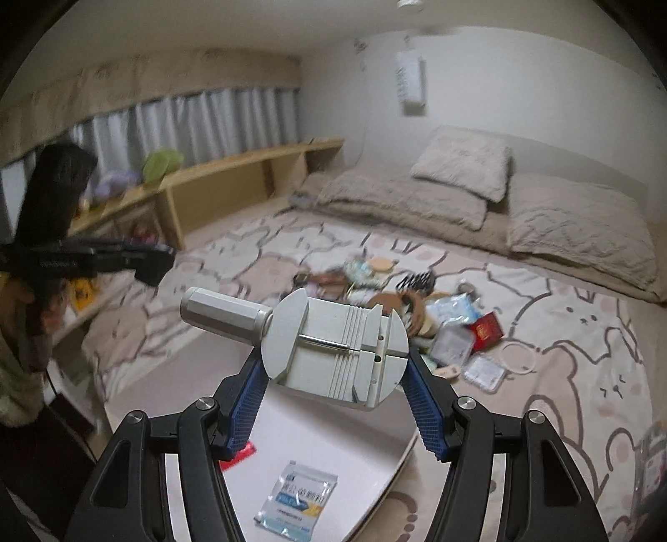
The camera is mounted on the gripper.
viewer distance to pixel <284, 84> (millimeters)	1182
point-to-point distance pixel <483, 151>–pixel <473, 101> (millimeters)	315
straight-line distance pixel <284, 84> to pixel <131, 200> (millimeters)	1167
